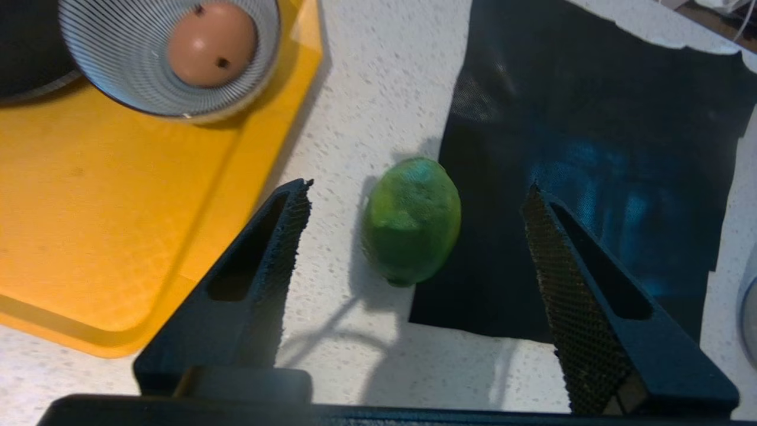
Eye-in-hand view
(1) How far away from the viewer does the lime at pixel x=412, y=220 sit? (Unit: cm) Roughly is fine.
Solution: 21cm
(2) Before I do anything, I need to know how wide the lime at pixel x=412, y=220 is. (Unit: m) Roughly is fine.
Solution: 0.07m
